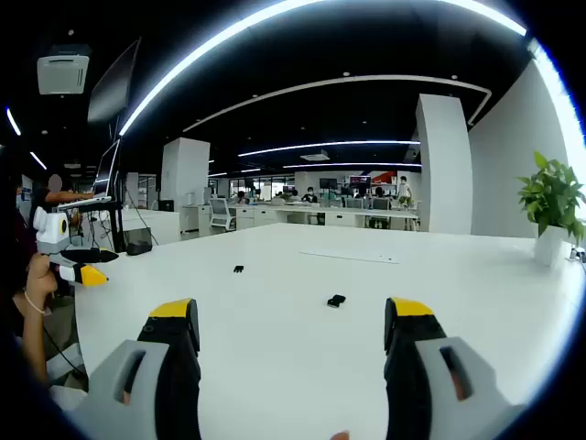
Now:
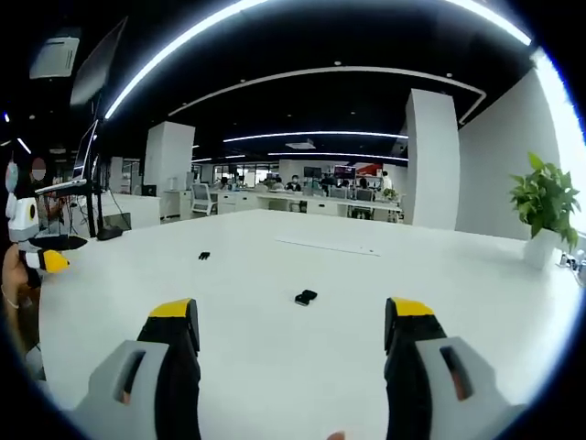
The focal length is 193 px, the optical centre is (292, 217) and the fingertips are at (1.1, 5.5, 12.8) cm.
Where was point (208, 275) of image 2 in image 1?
[242, 286]
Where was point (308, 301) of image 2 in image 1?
[338, 304]
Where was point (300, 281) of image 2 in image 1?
[328, 288]
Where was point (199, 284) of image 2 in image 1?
[233, 295]
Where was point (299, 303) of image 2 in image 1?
[331, 306]
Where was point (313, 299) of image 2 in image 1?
[342, 302]
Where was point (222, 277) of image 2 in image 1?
[255, 287]
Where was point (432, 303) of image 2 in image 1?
[438, 307]
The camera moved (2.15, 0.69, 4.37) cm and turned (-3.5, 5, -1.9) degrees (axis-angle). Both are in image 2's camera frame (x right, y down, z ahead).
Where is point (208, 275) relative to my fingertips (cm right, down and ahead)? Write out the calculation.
Same point in image 1: (242, 286)
Lens distortion: too large to triangulate
Estimated depth ~ 31.8 cm
Right of the camera ~ -15.5 cm
Down from the camera ~ 10.6 cm
From the fingertips = (right, down, depth) - fingertips = (-15.5, 10.6, 31.8) - (1.1, 5.5, 12.8) = (-16.6, 5.1, 19.0) cm
Would the fingertips close on that exact spot? no
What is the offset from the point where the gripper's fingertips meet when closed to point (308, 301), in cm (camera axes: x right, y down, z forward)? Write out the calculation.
Same point in image 1: (338, 304)
Lens distortion: too large to triangulate
Estimated depth ~ 24.7 cm
Right of the camera ~ 2.1 cm
Down from the camera ~ 11.4 cm
From the fingertips = (right, down, depth) - fingertips = (2.1, 11.4, 24.7) - (1.1, 5.5, 12.8) = (1.0, 5.9, 11.9) cm
Would the fingertips close on that exact spot? no
